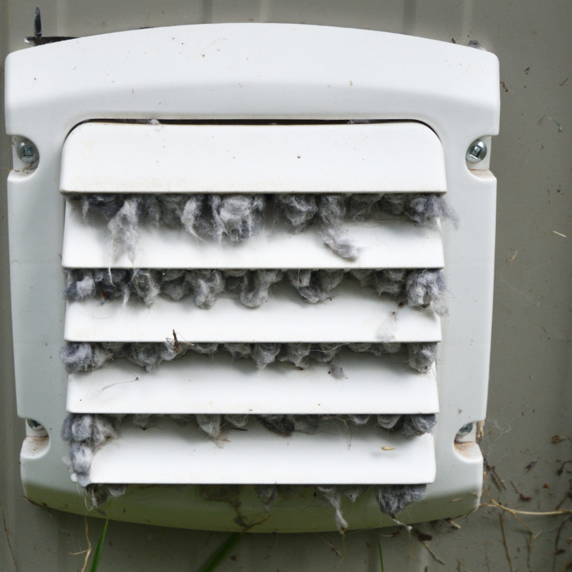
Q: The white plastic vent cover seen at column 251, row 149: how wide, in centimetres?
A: Close to 17.6 centimetres.
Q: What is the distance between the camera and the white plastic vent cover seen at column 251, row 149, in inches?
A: Somewhere near 9.9 inches.
